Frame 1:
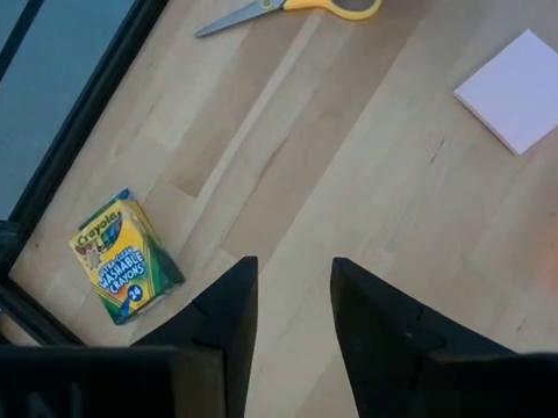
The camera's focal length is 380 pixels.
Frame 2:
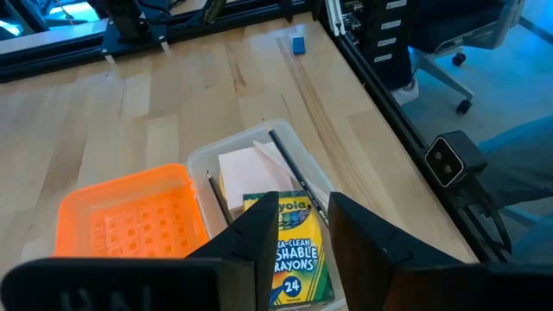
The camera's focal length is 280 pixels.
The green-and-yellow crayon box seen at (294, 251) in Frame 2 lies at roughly 25 centimeters from the camera.
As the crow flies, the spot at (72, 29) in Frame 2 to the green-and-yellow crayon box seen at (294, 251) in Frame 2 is 68 centimeters.
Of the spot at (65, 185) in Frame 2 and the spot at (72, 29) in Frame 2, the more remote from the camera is the spot at (72, 29) in Frame 2.
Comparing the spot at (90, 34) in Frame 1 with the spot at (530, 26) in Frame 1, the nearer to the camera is the spot at (530, 26) in Frame 1.
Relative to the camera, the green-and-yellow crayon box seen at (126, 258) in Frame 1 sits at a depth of 34 centimeters.
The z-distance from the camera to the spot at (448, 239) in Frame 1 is 33 centimeters.
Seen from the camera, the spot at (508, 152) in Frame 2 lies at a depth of 62 centimeters.
